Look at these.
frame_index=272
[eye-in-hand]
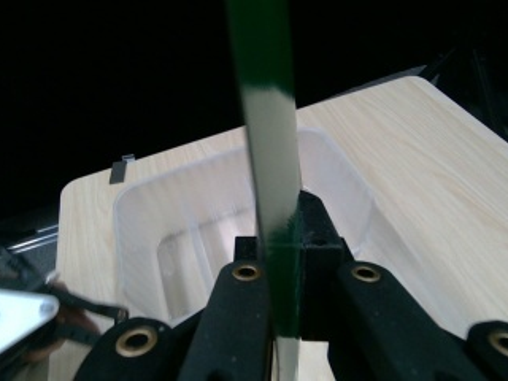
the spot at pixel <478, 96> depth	138.8cm.
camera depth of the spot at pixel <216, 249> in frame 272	40.6cm.
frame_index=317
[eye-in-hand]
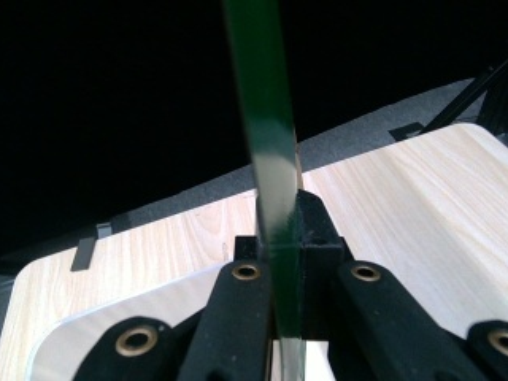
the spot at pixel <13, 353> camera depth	34.5cm.
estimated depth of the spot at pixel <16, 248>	104.5cm.
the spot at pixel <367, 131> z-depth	121.5cm.
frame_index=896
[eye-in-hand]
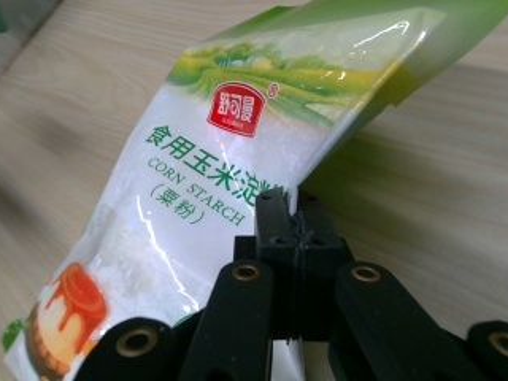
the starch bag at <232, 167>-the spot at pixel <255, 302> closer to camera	The spot at pixel <255, 302>.
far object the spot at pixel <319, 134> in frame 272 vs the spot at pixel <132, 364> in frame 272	The spot at pixel <319, 134> in frame 272.
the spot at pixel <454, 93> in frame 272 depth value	139.9cm.
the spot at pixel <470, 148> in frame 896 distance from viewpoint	14.3cm.
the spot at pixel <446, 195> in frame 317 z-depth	37.8cm.
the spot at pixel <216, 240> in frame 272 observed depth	41.5cm.
